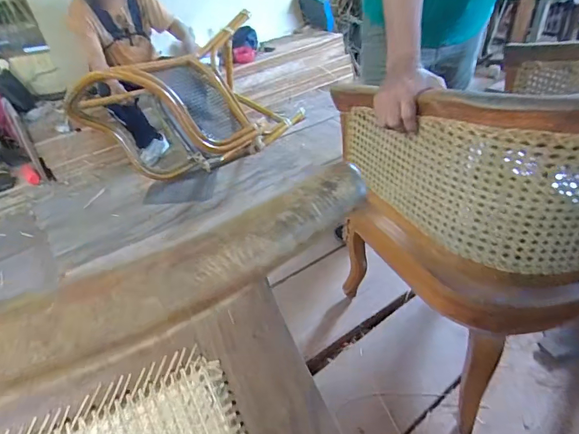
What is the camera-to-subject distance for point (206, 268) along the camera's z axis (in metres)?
0.210

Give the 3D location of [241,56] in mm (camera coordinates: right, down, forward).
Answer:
(-277, -932, 2371)

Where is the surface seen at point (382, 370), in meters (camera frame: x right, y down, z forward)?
(0.241, 0.398, 1.052)

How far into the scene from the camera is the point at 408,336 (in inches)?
43.43

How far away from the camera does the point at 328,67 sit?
2.655 meters

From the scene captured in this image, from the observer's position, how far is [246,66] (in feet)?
7.844

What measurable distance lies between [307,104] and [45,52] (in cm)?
147.0

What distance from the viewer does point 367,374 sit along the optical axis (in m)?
1.045

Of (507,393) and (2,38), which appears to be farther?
(2,38)

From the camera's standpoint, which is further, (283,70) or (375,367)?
(283,70)

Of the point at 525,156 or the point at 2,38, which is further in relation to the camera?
the point at 2,38

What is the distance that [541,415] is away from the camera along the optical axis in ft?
3.127

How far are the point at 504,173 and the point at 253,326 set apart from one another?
0.432 metres

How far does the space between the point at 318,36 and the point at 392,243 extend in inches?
85.97

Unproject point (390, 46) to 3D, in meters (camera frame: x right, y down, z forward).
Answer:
(0.183, -0.311, 0.738)

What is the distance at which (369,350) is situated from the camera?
1.108 metres

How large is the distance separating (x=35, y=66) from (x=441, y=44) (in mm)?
2010

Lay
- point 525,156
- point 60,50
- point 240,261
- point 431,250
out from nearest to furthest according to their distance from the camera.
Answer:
point 240,261 → point 525,156 → point 431,250 → point 60,50

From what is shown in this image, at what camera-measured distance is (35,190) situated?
2009mm

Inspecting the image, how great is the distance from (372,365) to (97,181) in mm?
1687

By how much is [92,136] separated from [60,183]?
11.20 inches

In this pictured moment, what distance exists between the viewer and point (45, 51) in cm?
213.8

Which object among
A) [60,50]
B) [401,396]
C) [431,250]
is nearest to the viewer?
[431,250]
